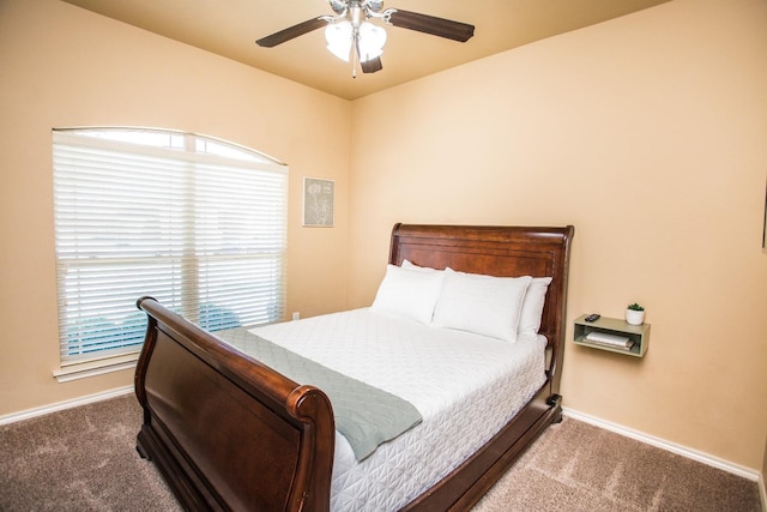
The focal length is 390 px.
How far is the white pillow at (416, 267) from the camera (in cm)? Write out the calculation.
Endpoints: (403, 260), (441, 271)
Actual size ≈ 35.6 cm
Size in the image = √((441 − 403)² + (271 − 260)²) = 40 px
Depth = focal length × actual size / size in the image = 390 × 35.6 / 40 = 347.1 cm
